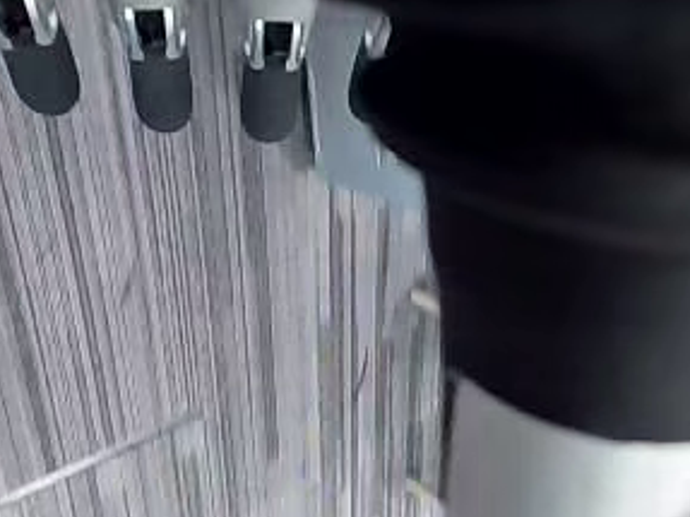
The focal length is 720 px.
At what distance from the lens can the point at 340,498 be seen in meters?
1.125

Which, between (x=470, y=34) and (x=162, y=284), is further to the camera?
(x=162, y=284)

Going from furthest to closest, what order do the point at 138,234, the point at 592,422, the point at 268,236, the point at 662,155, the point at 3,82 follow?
1. the point at 268,236
2. the point at 138,234
3. the point at 3,82
4. the point at 592,422
5. the point at 662,155

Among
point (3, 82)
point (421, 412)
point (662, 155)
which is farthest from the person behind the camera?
point (421, 412)

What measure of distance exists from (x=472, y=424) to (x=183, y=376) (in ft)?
2.435

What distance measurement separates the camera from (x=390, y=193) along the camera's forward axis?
763mm

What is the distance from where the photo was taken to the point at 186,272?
0.789 m

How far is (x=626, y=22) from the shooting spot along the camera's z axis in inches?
3.24

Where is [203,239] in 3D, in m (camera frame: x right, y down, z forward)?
(-0.159, -0.021, 0.792)

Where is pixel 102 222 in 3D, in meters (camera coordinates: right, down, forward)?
(-0.243, -0.036, 0.698)

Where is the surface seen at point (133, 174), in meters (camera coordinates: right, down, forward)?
(-0.213, -0.084, 0.707)

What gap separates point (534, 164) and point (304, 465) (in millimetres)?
999

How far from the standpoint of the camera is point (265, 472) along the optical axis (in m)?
0.986

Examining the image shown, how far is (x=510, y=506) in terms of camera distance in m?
0.130

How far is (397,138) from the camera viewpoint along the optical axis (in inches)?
4.16

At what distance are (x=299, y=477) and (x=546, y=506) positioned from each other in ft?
3.145

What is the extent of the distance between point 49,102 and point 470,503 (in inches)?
5.19

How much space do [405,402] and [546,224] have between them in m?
1.093

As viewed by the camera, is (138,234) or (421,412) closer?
(138,234)

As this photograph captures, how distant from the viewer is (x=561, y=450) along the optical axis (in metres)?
0.120

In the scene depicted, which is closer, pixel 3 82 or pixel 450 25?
pixel 450 25

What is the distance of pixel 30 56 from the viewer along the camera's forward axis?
15.6 centimetres

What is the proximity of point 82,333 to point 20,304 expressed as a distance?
0.078 metres
